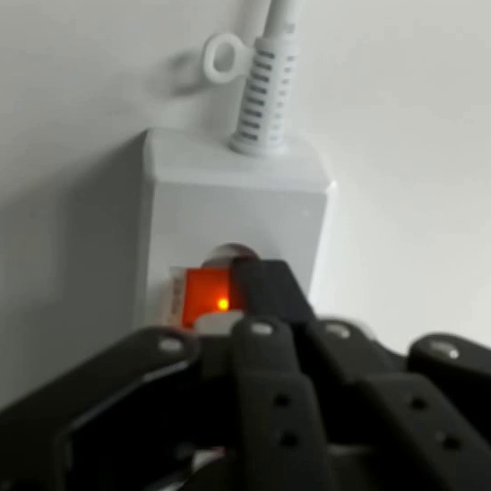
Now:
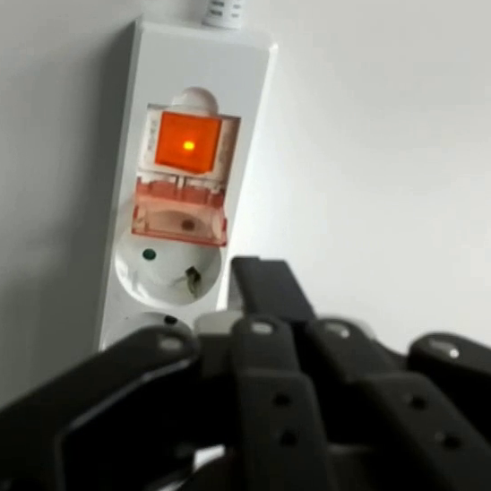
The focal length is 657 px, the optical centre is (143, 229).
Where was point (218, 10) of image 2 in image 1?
[251, 132]
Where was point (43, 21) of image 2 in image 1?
[26, 143]
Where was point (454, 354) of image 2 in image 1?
on the gripper
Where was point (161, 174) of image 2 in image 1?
hidden
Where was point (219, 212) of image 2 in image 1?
hidden
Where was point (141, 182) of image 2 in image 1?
hidden
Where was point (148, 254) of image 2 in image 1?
hidden
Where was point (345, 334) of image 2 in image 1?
on the gripper
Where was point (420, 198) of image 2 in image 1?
out of view
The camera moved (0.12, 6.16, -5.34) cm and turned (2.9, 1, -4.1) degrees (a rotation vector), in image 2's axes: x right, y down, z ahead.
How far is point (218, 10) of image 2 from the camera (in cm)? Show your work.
In image 1: (251, 132)
Lens distortion: small
With the camera's turn undone = (251, 132) rotated by (-2.9, -1, 4.1) degrees = (244, 173)
Parallax in y = 173 − 10 = 163 px
Pixels from centre = 173 − 229 = -56 px
Depth = (focal length × move down − pixels from centre × move ahead) / parallax = (657 × 6.16 − (-56) × (-5.34)) / 163 = (4047.12 − 299.04) / 163 = 3748.08 / 163 = 23.0 cm
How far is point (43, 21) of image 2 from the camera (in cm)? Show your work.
In image 1: (26, 143)
Lens distortion: small
With the camera's turn undone = (26, 143) rotated by (-2.9, -1, 4.1) degrees = (20, 168)
Parallax in y = 168 − 21 = 147 px
Pixels from centre = 168 − 229 = -61 px
Depth = (focal length × move down − pixels from centre × move ahead) / parallax = (657 × 6.16 − (-61) × (-5.34)) / 147 = (4047.12 − 325.74) / 147 = 3721.38 / 147 = 25.3 cm
